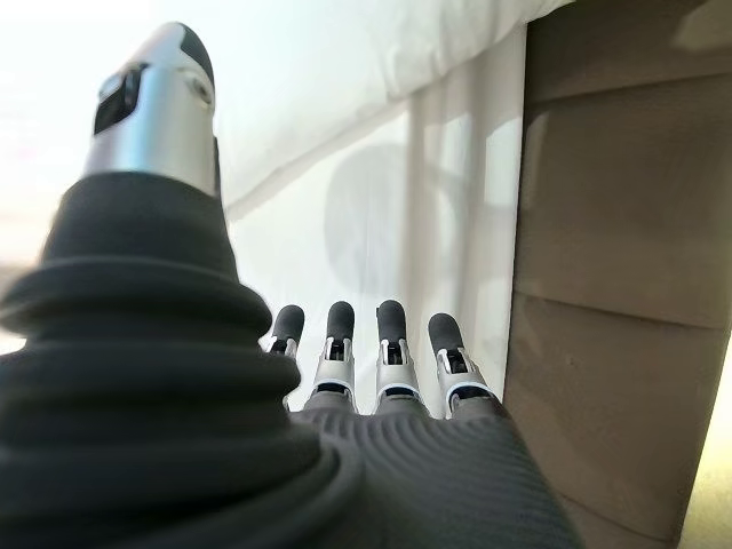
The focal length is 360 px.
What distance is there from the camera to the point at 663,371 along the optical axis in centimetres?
32.4

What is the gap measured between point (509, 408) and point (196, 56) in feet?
1.487

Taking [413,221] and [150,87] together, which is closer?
[150,87]

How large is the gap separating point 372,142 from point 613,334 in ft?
0.958

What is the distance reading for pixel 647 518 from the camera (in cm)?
33.4

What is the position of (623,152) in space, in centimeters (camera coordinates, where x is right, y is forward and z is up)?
(25.4, 33.2, 9.1)

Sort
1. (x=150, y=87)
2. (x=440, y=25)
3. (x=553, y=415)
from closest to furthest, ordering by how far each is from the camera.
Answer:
(x=150, y=87)
(x=440, y=25)
(x=553, y=415)

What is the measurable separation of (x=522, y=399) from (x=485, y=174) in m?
0.250

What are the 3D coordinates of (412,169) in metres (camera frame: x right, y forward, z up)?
(0.068, 0.345, 0.080)

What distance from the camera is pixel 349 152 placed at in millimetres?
368

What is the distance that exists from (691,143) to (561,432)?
0.957 ft

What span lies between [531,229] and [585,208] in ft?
0.164

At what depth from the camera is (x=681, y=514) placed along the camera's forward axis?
1.057 feet

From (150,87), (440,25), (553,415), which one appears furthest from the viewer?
(553,415)

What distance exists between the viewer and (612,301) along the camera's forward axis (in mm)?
345

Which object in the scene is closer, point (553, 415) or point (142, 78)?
point (142, 78)

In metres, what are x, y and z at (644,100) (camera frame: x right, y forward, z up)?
(0.263, 0.320, 0.133)

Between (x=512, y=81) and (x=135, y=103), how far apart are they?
0.382 meters

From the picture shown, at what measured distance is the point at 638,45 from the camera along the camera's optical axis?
1.047 feet

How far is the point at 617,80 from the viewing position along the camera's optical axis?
332 mm

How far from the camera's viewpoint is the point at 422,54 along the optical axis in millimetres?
291

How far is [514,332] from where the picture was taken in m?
0.406

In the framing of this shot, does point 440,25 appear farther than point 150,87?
Yes
